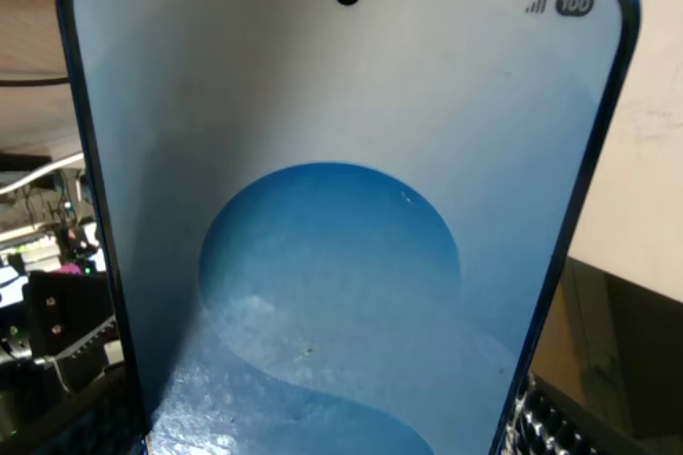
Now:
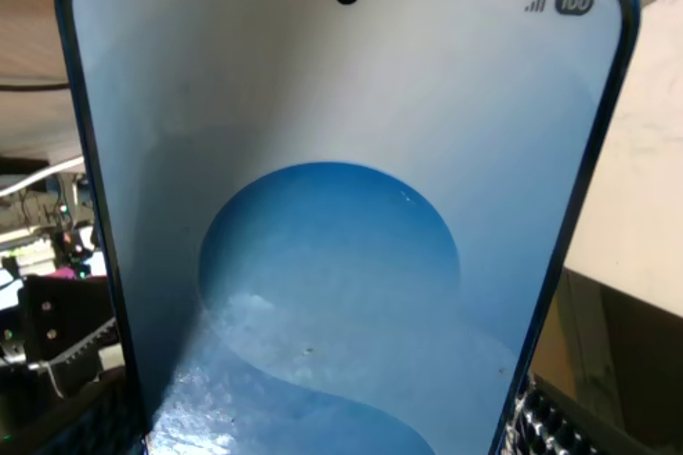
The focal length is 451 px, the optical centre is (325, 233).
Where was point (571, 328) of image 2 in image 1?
[576, 318]
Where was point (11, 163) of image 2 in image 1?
[13, 160]
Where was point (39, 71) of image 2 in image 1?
[38, 66]
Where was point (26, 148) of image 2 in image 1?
[28, 144]
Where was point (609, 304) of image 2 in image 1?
[614, 294]
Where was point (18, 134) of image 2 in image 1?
[20, 131]
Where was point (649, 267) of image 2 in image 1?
[654, 256]
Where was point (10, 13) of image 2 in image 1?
[8, 7]
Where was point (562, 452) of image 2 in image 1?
on the gripper
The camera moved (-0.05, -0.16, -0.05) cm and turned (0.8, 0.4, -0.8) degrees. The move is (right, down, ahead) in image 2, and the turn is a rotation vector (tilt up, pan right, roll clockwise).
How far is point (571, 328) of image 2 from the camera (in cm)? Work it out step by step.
In image 1: (576, 318)
Lens distortion: small
With the camera's turn undone = (576, 318) rotated by (-0.8, -0.4, 0.8) degrees = (571, 328)
Parallax in x = 571 − 571 = 0 px, too small to triangulate
Estimated depth ≈ 88.2 cm
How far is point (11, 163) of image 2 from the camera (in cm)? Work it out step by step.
In image 1: (13, 160)
Lens distortion: small
With the camera's turn undone = (13, 160) rotated by (-0.8, -0.4, 0.8) degrees = (10, 162)
Parallax in x = 10 − 11 = -1 px, too small to triangulate
Estimated depth ≈ 49.6 cm
